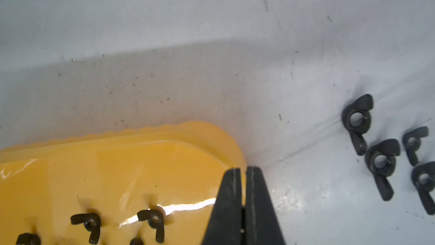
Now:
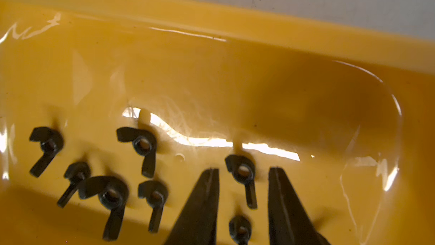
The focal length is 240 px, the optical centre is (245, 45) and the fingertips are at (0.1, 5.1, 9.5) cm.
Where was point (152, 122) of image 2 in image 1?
[97, 206]
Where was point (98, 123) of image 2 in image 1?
[62, 219]
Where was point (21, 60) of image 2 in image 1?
[8, 193]
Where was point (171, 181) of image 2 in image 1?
out of view
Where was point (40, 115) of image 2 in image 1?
[23, 226]
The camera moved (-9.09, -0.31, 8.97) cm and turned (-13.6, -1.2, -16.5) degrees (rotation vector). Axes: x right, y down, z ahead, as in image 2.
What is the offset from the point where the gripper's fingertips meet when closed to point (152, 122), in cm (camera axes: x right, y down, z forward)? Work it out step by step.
In image 1: (97, 206)
Lens distortion: small
With the camera's turn undone = (97, 206) rotated by (13.6, 1.2, 16.5) degrees = (90, 92)
Disparity in x = 90 - 152 = -62 px
Pixels from centre = 90 - 245 = -155 px
Depth = (focal length × move right - pixels from centre × move ahead) / disparity = (240 × (-9.09) - (-155) × 8.97) / (-62) = (-2181.6 - (-1390.35)) / (-62) = -791.25 / (-62) = 12.8 cm
Right of the camera ≈ -4.9 cm
Down from the camera ≈ 3.8 cm
From the fingertips = (right, down, depth) - fingertips = (-4.9, 3.8, 12.8) - (0.1, 5.1, 9.5) = (-5.0, -1.3, 3.3) cm
Between the fingers? no
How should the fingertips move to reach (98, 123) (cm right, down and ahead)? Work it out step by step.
In image 1: (62, 219)
Lens distortion: small
With the camera's turn undone = (62, 219) rotated by (13.6, 1.2, 16.5) degrees = (59, 94)
Disparity in x = 59 - 98 = -39 px
Pixels from centre = 59 - 245 = -186 px
Depth = (focal length × move right - pixels from centre × move ahead) / disparity = (240 × (-9.09) - (-186) × 8.97) / (-39) = (-2181.6 - (-1668.42)) / (-39) = -513.18 / (-39) = 13.2 cm
Right of the camera ≈ -8.2 cm
Down from the camera ≈ 4.0 cm
From the fingertips = (right, down, depth) - fingertips = (-8.2, 4.0, 13.2) - (0.1, 5.1, 9.5) = (-8.3, -1.1, 3.7) cm
Between the fingers? no
